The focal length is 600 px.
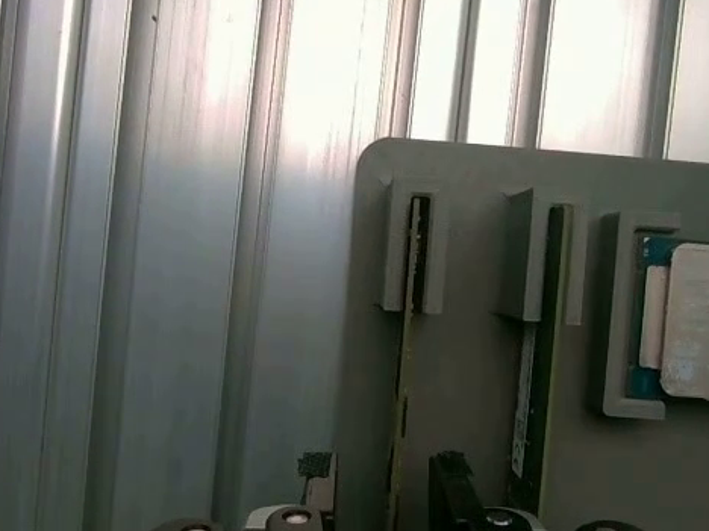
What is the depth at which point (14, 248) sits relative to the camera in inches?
7.06

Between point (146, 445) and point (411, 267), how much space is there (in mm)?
99

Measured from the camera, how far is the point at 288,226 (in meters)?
0.181

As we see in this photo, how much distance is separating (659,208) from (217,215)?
13.2cm

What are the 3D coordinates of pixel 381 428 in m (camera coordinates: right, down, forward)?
(0.008, 0.049, 0.177)

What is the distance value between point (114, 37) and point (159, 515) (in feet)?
0.484

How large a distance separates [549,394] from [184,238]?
113mm

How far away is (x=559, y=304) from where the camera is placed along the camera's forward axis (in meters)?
0.151

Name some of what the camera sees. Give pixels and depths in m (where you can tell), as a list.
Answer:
- grey holder (470, 372): 0.176 m
- ram (405, 357)

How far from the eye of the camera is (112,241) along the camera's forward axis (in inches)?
7.12

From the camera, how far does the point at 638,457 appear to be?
17.7 centimetres

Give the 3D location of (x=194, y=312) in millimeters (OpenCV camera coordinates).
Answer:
(-49, 14, 181)

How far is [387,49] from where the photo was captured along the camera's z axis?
0.602ft

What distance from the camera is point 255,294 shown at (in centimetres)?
18.3

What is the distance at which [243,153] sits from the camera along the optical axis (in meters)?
0.182
